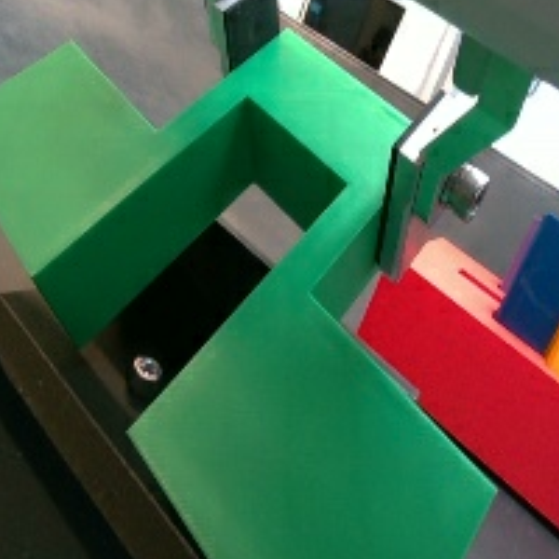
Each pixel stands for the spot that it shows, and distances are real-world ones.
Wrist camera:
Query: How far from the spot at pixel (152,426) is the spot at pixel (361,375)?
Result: 1.7in
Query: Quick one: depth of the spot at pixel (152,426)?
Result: 3.4in
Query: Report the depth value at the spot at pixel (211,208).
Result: 5.5in
